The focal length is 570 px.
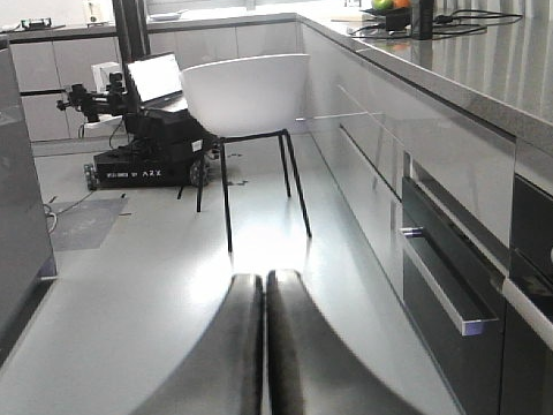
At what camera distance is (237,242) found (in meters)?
2.49

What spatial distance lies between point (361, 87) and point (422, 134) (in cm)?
68.1

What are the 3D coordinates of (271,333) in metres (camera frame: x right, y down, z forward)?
(-0.001, 0.022, 0.102)

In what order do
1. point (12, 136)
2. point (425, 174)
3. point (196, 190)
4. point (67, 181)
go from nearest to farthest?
1. point (425, 174)
2. point (12, 136)
3. point (196, 190)
4. point (67, 181)

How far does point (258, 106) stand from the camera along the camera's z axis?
232.3 centimetres

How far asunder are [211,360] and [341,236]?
2407 mm

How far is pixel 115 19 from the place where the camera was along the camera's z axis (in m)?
3.19

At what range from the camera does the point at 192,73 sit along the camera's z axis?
2.29 metres

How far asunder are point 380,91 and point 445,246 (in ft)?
1.95

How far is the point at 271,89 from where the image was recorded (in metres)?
2.30

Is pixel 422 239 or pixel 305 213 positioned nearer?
pixel 422 239

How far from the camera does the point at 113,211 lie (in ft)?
9.62

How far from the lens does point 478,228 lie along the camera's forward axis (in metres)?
1.08

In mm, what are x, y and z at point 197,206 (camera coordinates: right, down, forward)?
(-403, -3, 2903)

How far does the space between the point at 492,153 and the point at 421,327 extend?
746 mm

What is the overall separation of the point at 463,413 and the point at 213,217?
5.456 feet

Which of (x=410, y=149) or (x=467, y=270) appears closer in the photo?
(x=467, y=270)

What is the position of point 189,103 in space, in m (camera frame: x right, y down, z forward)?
(-0.380, -0.455, 2.454)

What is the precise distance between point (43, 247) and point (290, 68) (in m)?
1.19

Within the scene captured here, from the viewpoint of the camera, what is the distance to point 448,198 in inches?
48.86

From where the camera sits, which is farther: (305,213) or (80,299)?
(305,213)

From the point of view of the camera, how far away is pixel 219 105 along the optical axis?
2327 millimetres

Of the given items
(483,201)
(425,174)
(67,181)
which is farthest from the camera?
(67,181)
